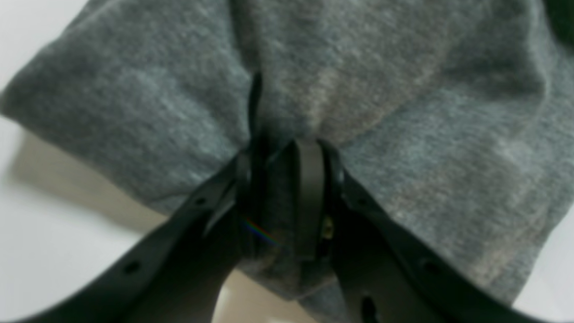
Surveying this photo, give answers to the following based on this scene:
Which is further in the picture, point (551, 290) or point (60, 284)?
point (551, 290)

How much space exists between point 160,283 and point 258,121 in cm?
6.6

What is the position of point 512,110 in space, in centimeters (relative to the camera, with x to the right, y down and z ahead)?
(9.7, -2.2, 12.2)

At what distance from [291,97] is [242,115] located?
2.0cm

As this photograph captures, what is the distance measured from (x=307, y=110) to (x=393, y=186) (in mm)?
45

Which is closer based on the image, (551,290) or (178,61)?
(178,61)

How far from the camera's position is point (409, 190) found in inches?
4.38

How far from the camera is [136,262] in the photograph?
59 mm

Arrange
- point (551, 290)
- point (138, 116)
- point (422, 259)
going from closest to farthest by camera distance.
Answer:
1. point (422, 259)
2. point (138, 116)
3. point (551, 290)

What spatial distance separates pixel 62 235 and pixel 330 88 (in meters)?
0.12

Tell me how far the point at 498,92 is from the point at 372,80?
60mm

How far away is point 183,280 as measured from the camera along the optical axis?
64mm

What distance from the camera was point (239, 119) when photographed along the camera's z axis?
0.350ft

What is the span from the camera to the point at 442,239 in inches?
4.47

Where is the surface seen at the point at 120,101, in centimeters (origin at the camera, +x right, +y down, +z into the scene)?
(-5.7, -2.1, 9.8)

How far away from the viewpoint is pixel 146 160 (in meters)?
0.10

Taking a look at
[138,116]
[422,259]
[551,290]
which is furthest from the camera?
[551,290]

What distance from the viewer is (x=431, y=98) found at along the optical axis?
12.3 centimetres

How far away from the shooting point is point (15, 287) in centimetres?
10.6

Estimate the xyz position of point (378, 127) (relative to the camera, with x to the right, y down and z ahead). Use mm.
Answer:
(39, -14, 120)

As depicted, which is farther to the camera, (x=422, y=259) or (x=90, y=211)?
(x=90, y=211)

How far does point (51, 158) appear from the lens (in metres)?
0.11

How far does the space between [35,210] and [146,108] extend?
65 millimetres
